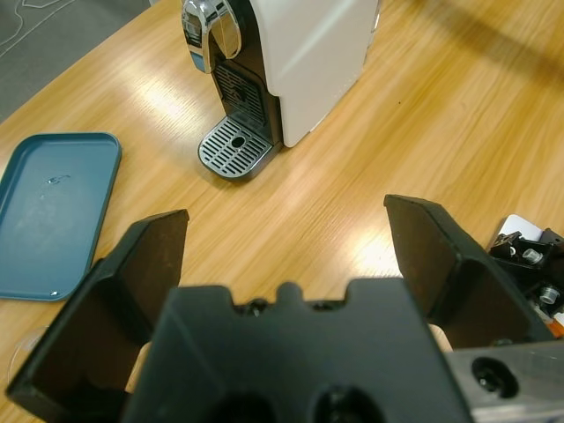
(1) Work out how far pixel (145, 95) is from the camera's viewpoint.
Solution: 41.2cm
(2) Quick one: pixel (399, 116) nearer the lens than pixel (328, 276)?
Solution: no
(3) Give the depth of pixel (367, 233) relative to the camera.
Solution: 32.3cm
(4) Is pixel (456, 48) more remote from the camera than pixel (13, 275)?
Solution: yes
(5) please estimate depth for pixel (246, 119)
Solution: 33.4cm
